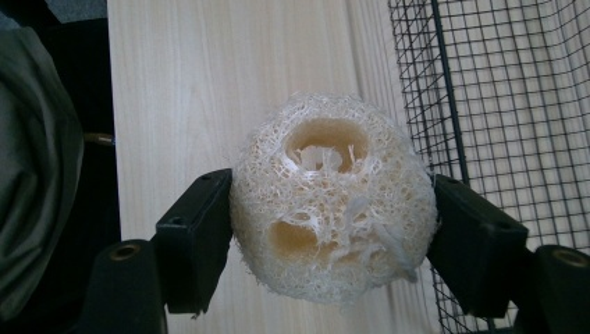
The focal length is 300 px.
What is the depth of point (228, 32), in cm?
26.4
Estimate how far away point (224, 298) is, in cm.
23.8
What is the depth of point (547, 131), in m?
0.25
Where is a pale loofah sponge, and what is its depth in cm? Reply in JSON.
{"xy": [334, 209], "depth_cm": 7.8}
